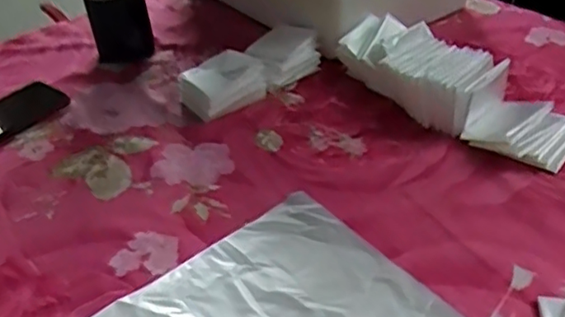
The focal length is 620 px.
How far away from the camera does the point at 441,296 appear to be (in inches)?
20.13

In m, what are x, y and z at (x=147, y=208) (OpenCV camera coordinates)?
(-0.132, 0.049, 0.607)

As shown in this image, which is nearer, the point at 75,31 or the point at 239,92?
the point at 239,92

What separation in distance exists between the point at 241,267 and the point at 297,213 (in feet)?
0.250

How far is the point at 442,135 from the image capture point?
0.664 meters

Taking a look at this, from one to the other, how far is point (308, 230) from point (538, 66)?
15.63 inches

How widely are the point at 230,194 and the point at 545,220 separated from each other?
29.9 cm

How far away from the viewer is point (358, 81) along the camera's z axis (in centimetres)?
75.7

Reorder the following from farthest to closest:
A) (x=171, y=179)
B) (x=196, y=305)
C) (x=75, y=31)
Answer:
(x=75, y=31)
(x=171, y=179)
(x=196, y=305)

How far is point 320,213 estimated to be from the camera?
1.885 ft

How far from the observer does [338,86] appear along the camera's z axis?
2.458 ft

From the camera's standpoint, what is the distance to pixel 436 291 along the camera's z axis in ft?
1.695

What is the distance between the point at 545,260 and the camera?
531 millimetres

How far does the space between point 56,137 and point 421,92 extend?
397mm

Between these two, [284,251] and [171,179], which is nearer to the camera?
[284,251]

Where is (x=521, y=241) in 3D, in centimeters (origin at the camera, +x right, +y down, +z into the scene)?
(21.2, 7.4, 54.9)

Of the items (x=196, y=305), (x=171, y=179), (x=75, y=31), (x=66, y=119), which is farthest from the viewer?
(x=75, y=31)

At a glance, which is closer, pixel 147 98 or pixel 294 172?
pixel 294 172

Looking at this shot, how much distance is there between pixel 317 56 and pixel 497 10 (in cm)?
30.3

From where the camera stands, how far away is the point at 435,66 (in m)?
0.680

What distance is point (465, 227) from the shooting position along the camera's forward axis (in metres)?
0.572

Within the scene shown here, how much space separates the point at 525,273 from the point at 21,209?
0.466 m

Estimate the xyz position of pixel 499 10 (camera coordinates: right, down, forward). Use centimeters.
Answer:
(30.9, -21.1, 88.4)
